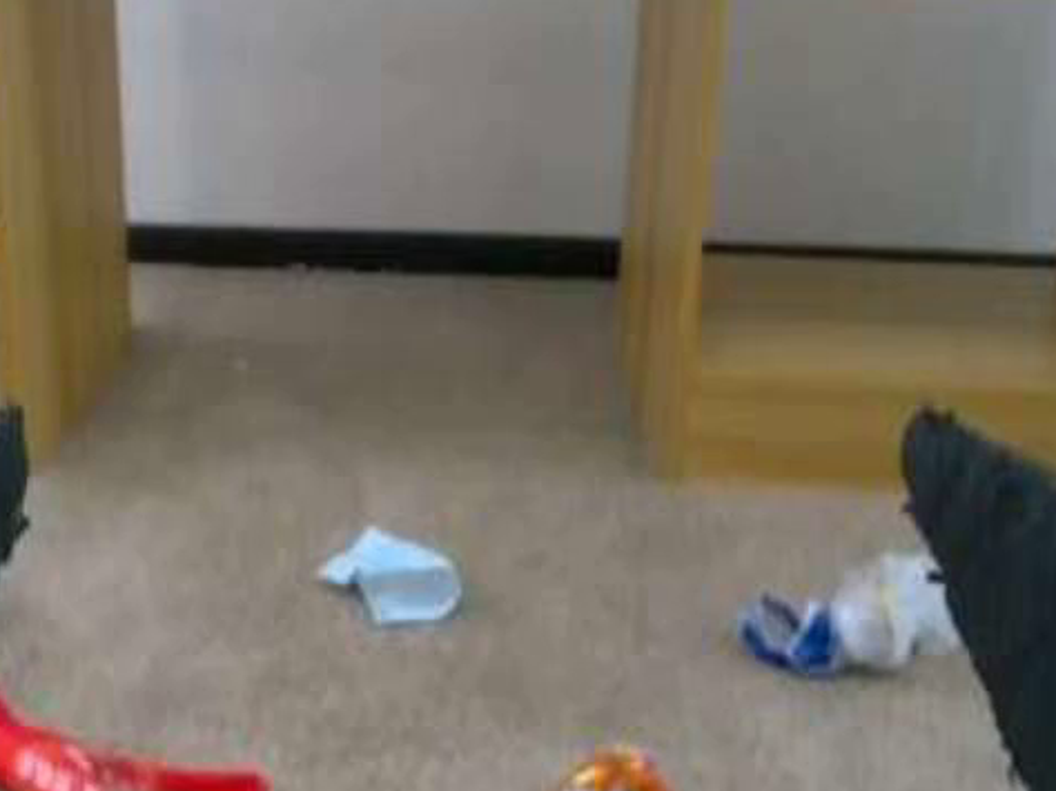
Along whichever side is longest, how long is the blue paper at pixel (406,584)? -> 98 mm
